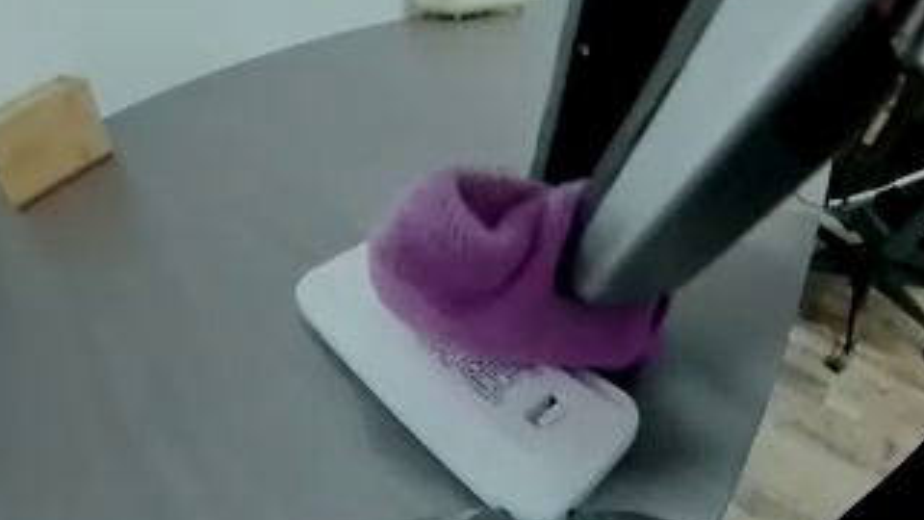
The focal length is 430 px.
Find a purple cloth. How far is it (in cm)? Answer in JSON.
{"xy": [466, 261], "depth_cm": 9.2}
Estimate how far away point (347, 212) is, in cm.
22.1
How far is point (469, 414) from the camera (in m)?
0.117
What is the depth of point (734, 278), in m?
0.180
